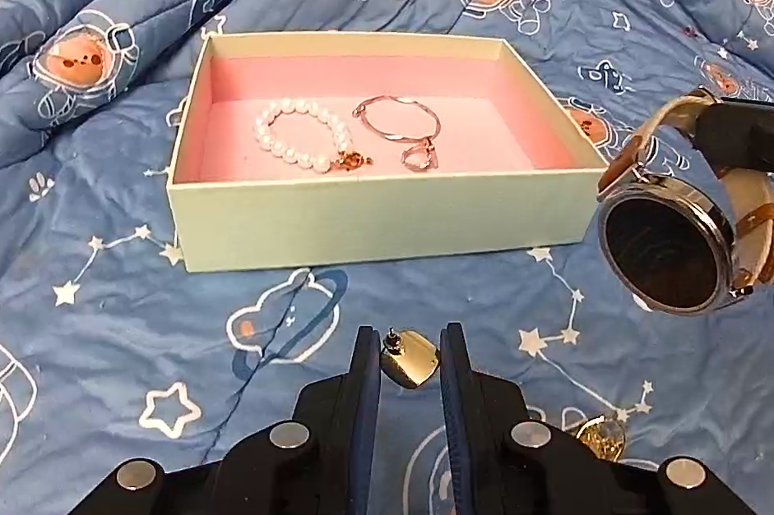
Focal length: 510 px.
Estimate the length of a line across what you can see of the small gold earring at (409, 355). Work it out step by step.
Actual span ≈ 1.5 cm
Edges: (406, 388), (412, 330)
Apparent span = √((412 - 406)² + (388 - 330)²) = 58 px
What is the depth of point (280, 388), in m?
0.17
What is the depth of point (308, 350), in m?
0.19
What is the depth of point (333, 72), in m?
0.32
